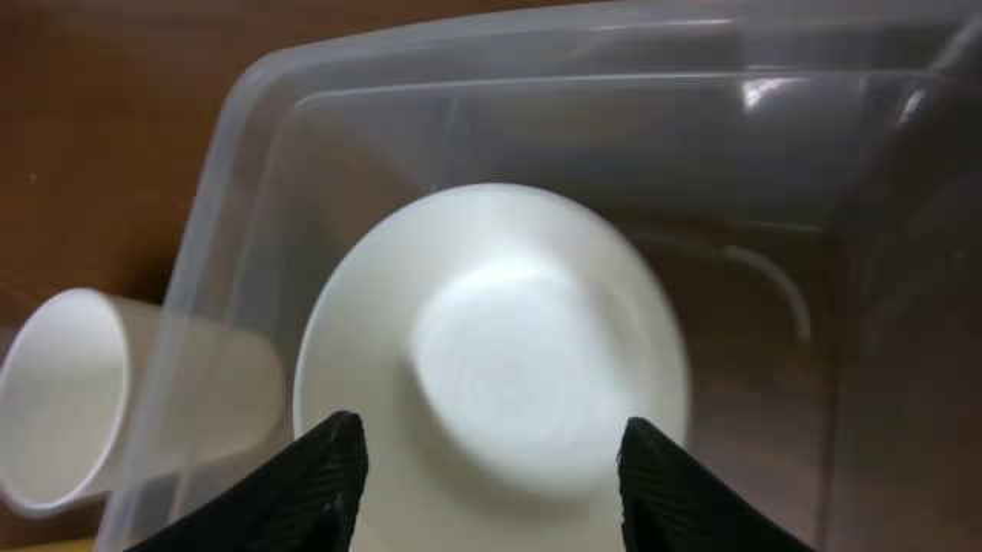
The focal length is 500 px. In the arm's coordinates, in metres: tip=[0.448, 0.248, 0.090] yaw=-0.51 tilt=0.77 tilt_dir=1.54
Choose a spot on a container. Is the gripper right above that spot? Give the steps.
Container: pixel (786, 178)
Spot straight below the gripper: (596, 429)
Gap right in the picture ~ 0.070 m
Gap up in the picture ~ 0.086 m
Picture right, in the arm's axes = (cos(yaw), sin(yaw)) = (cos(-0.51), sin(-0.51)) = (0.873, -0.488)
Picture up, in the arm's axes = (-sin(yaw), cos(yaw)) = (0.488, 0.873)
Move = gap right * picture right + gap up * picture up = 0.070 * (0.873, -0.488) + 0.086 * (0.488, 0.873) = (0.103, 0.041) m
Target = tip + move = (0.448, 0.248) + (0.103, 0.041) = (0.551, 0.289) m
Distance to move = sqrt(0.103**2 + 0.041**2) = 0.111 m
Lined up (within 0.02 m)? 0.111 >= 0.02, so no
